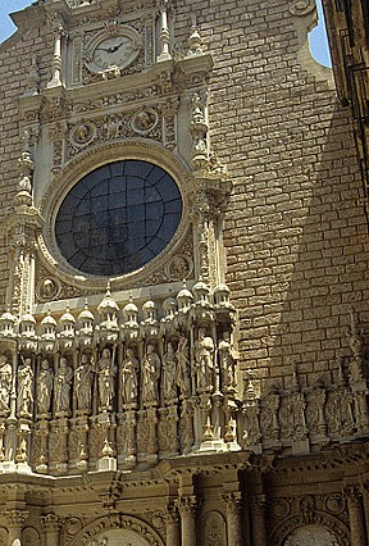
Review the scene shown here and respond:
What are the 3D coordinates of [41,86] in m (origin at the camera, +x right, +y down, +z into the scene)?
(-3.55, -4.63, 21.71)

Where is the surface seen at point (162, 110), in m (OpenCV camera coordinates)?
(-0.52, -3.74, 20.32)

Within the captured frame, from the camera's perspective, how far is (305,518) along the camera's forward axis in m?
15.6

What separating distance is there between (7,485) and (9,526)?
0.78 metres

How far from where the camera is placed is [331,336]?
16.8m

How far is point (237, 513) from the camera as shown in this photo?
15407 mm

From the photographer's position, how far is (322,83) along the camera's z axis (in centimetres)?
1921

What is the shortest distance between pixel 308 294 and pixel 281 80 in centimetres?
527

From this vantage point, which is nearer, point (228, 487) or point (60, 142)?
point (228, 487)

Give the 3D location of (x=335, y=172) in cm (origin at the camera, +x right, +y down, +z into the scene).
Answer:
(309, -206, 1821)

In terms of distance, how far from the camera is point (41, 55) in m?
22.3

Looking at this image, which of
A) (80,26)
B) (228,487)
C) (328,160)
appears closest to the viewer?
(228,487)

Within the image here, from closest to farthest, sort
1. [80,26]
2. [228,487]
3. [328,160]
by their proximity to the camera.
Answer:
[228,487], [328,160], [80,26]

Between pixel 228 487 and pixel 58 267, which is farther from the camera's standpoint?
pixel 58 267

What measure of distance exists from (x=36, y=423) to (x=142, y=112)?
766cm

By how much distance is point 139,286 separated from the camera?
730 inches

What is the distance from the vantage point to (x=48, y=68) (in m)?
22.0

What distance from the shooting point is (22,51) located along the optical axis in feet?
74.2

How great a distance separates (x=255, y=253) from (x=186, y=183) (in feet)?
7.77

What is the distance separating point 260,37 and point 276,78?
4.17 ft

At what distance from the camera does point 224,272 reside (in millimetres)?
18115

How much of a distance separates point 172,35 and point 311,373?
30.4 ft

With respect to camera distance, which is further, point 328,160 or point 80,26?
point 80,26
